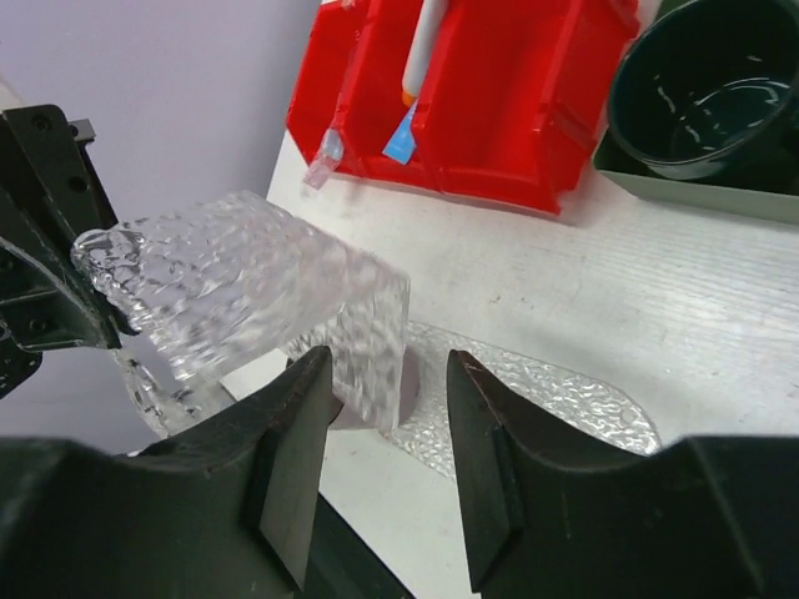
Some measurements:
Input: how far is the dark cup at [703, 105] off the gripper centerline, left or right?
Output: Right by 19.3 centimetres.
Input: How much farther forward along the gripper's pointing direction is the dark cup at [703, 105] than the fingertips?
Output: About 20.4 centimetres.
